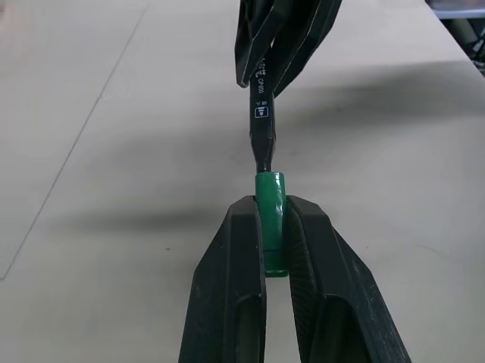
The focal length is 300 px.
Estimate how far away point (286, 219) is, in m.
0.09
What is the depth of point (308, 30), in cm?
10.6
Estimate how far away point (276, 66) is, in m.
0.11
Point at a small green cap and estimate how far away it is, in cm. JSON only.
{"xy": [270, 219], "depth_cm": 9.3}
